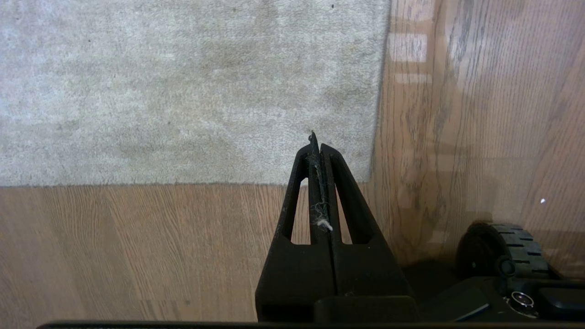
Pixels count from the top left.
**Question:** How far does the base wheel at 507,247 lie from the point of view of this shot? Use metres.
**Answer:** 0.439 metres

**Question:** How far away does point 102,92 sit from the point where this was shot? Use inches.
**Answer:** 18.4 inches

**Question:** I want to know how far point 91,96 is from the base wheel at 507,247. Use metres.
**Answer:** 0.686 metres

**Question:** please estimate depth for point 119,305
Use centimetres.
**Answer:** 64.8 centimetres

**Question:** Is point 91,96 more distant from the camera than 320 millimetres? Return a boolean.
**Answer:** true

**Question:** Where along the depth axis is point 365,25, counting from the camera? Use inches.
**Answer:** 16.3 inches

